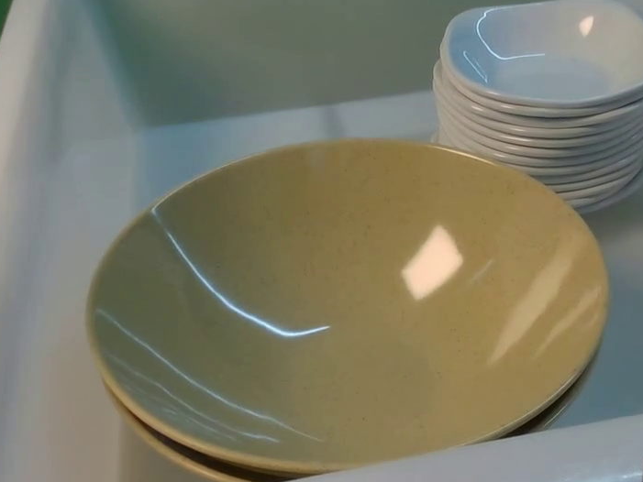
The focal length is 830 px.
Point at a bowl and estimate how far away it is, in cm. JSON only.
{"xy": [350, 294], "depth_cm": 44.5}
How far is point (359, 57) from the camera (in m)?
0.646
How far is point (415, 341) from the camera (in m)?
0.428
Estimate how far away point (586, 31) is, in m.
0.516
